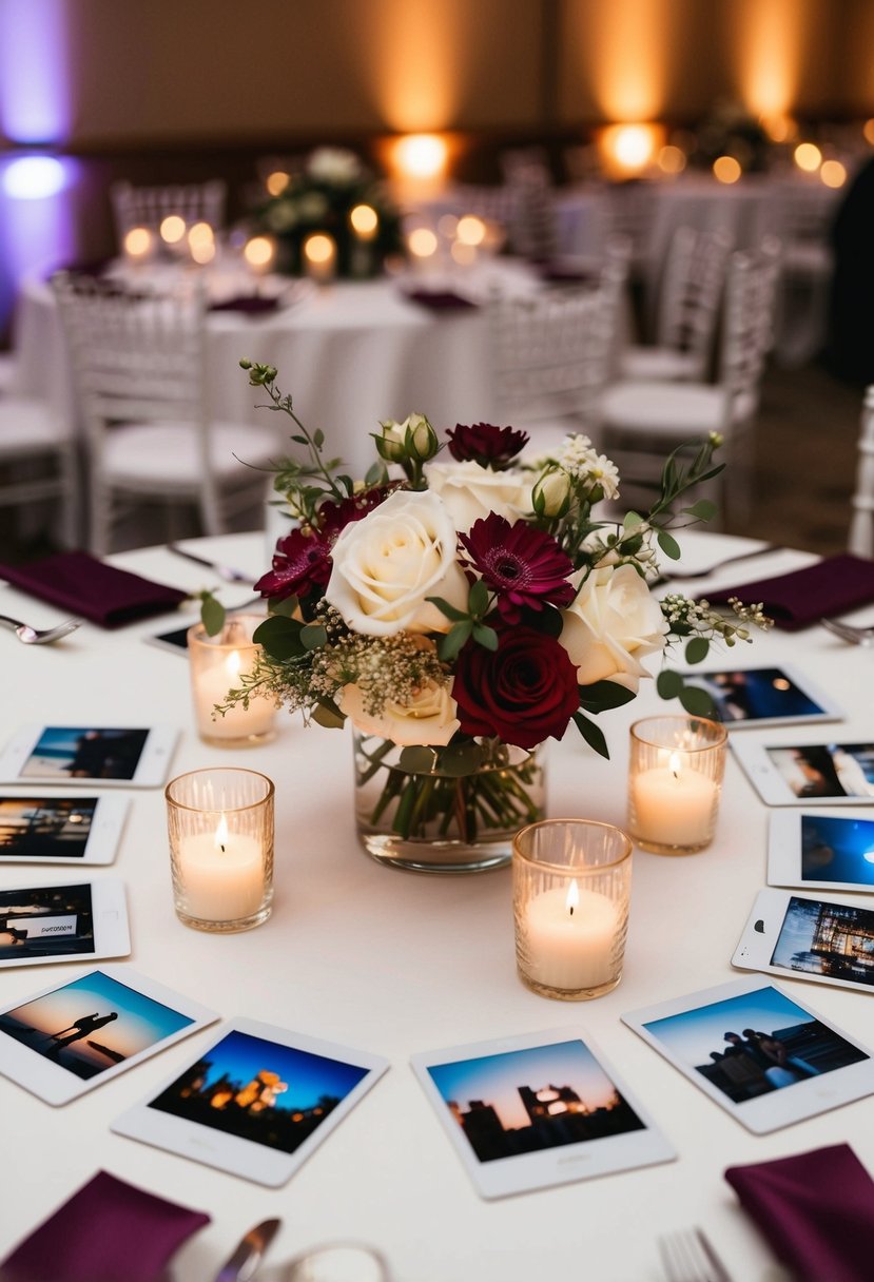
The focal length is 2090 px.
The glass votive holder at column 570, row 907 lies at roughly 0.995 m from the camera.
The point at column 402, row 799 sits 1.109 m from the camera.
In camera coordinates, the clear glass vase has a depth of 1.107 m.
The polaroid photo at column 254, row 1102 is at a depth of 0.939 m.
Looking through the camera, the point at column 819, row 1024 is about 0.988 m away.
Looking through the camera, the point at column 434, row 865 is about 1.116 m away.
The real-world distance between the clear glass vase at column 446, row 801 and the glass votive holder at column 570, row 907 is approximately 0.133 m.
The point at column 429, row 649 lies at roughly 1.020 m from the camera.
